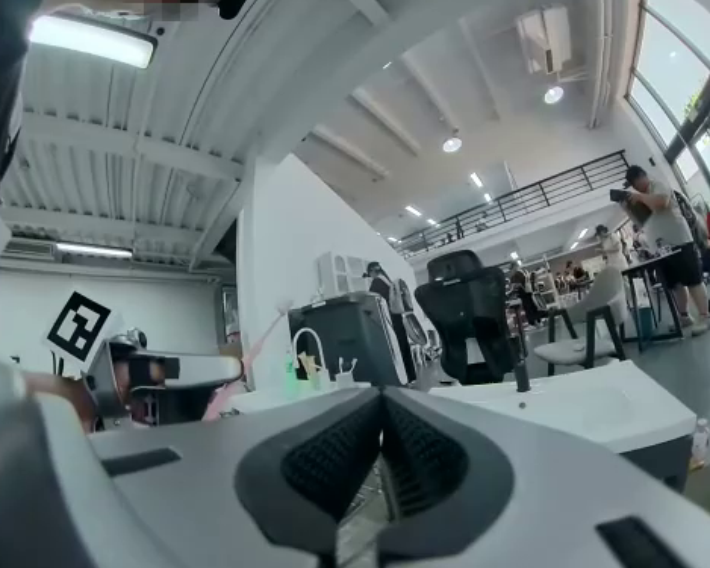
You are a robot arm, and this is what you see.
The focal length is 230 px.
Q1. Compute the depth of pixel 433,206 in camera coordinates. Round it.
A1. about 6.6 meters

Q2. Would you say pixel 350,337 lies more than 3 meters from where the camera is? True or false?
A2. false

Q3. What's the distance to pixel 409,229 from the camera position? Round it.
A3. about 7.3 meters

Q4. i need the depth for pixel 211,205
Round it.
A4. about 2.6 meters

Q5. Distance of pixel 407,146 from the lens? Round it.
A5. about 5.7 meters

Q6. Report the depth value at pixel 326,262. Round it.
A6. about 3.1 meters

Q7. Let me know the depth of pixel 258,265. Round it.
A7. about 1.6 meters

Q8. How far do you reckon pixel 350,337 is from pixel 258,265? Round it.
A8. about 0.8 meters

